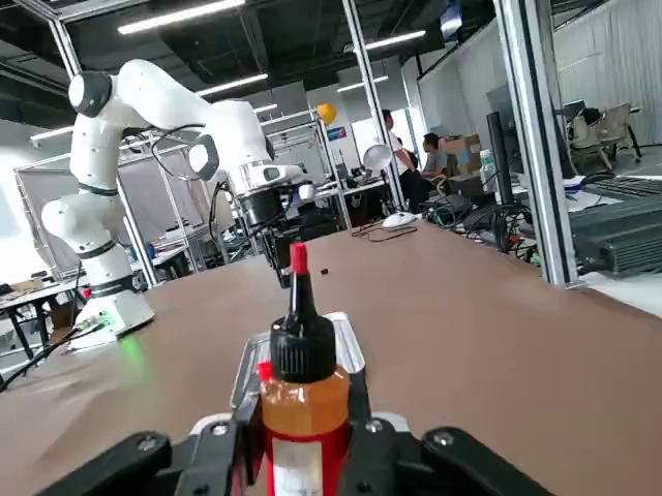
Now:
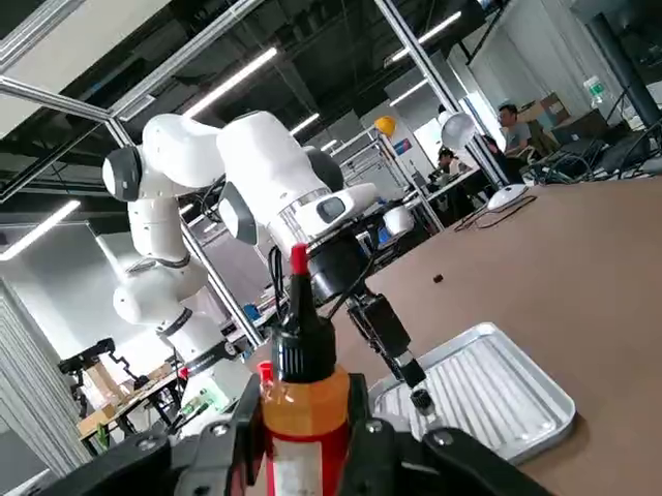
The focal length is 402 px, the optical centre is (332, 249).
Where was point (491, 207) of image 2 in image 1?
[385, 225]
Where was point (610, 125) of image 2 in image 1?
[485, 192]
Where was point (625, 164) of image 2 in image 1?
[473, 228]
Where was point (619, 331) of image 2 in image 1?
[407, 334]
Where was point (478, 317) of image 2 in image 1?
[340, 307]
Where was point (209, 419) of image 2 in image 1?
[103, 337]
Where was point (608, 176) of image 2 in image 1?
[463, 232]
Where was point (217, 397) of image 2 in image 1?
[116, 321]
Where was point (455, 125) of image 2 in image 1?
[377, 152]
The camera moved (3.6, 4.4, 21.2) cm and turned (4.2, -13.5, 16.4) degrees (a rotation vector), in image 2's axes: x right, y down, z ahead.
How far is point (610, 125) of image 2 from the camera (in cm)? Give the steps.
Match in image 1: (485, 192)
Lens distortion: small
Corrected for the turn = (485, 192) rotated by (-4.2, 13.5, -16.4) degrees = (580, 157)
Shift in y = 157 - 125 = 32 px
Pixels from centre = 157 - 249 = -92 px
Depth = (focal length * move down - pixels from centre * move ahead) / shift = (402 * 4.4 - (-92) * 21.2) / 32 = (1768.8 - (-1950.4)) / 32 = 3719.2 / 32 = 116.2 cm
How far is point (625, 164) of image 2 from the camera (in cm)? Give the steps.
Match in image 1: (473, 228)
Lens distortion: small
Corrected for the turn = (473, 228) rotated by (-4.2, 13.5, -16.4) degrees = (580, 199)
Shift in x = 580 - 625 = -45 px
Pixels from centre = 580 - 332 = 248 px
Depth = (focal length * move right - pixels from centre * move ahead) / shift = (402 * 3.6 - 248 * 21.2) / (-45) = (1447.2 - 5257.6) / (-45) = -3810.4 / (-45) = 84.7 cm
